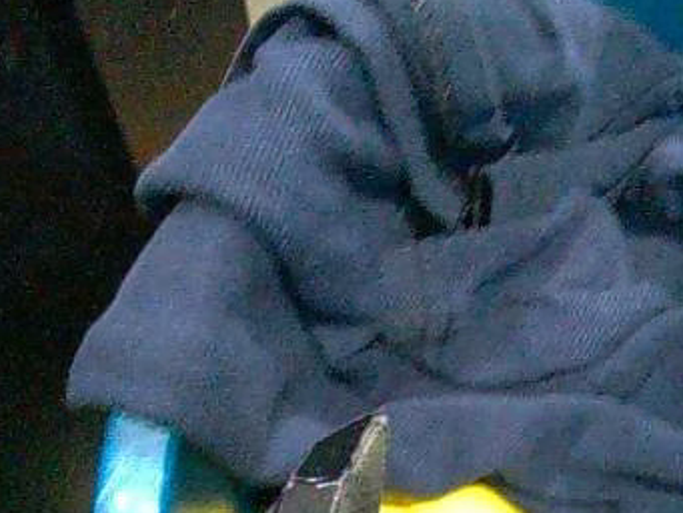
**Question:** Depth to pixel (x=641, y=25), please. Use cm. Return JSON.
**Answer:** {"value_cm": 23.3}

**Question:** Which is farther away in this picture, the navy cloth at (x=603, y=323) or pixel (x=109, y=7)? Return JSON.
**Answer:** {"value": "pixel (x=109, y=7)"}

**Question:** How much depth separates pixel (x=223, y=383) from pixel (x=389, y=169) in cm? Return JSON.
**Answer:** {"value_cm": 3.7}

